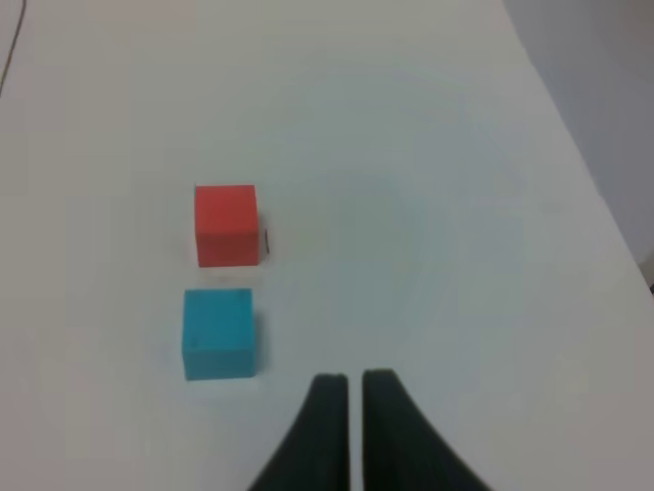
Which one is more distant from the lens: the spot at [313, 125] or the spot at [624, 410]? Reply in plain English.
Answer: I think the spot at [313, 125].
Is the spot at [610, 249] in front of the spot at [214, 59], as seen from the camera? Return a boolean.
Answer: True
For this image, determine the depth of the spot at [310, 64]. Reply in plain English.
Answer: It's roughly 58.7 centimeters from the lens.
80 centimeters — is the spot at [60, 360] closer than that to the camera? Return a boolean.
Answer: True
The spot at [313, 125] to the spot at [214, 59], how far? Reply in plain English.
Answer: Approximately 11.8 centimeters.
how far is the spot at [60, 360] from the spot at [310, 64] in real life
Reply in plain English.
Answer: Straight line: 35.0 centimeters.
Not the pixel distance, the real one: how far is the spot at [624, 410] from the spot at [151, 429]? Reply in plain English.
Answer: I get 29.5 centimeters.
